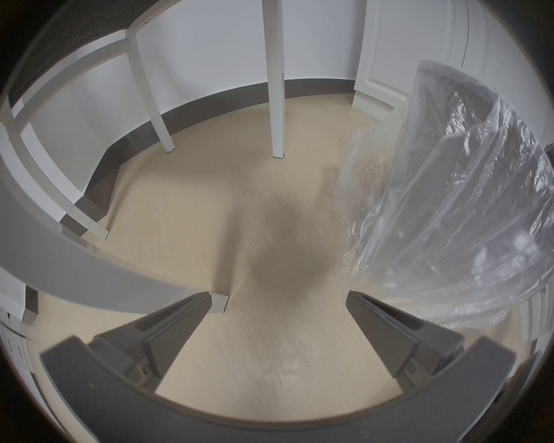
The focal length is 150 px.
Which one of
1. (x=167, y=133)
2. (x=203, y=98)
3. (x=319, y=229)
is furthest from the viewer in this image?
(x=203, y=98)

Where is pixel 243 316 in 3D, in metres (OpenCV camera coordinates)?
(-0.046, 0.130, 0.182)

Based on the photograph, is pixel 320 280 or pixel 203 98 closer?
pixel 320 280

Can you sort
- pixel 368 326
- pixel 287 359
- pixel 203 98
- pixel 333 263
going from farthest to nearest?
1. pixel 203 98
2. pixel 333 263
3. pixel 287 359
4. pixel 368 326

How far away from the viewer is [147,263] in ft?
0.72

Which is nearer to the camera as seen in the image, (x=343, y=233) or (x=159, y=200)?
(x=343, y=233)

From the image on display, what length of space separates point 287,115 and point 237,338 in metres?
0.65

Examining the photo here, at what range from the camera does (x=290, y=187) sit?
0.971 ft

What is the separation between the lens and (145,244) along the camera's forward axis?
23.8 centimetres

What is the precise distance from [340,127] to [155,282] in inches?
23.57

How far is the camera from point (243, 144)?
15.16 inches

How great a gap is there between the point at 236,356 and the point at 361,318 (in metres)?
0.18

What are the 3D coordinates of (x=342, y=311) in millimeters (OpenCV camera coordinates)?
(93, 126, 180)

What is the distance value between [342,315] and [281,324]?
0.09 meters

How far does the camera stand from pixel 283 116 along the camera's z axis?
26.5 cm

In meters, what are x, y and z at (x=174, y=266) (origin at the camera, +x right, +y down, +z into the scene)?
(-0.174, 0.076, 0.217)

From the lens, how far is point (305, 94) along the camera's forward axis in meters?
0.62

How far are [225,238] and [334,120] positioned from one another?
552mm

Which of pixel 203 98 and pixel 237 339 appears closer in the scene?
pixel 237 339

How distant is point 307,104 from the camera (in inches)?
22.05

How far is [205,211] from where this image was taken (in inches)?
10.70

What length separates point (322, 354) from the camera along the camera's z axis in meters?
0.15

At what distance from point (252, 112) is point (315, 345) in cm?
71.6
